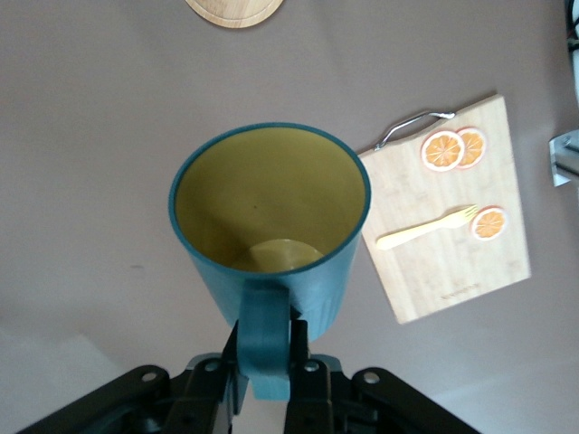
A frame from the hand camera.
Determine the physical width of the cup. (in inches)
Roughly 2.7 inches
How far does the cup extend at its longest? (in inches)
Roughly 4.2 inches
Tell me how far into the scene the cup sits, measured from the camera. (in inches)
Roughly 7.7 inches
